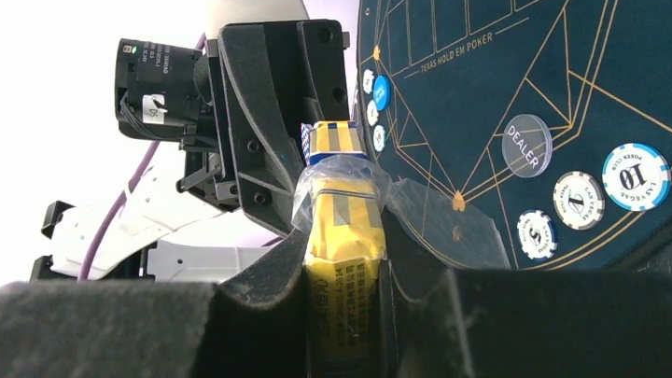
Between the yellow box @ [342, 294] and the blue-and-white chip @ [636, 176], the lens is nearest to the yellow box.
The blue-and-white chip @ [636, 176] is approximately 3.8 cm in width.
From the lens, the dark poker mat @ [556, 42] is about 29.1 cm away.
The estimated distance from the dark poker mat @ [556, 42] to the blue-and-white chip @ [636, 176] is 11.2 cm.
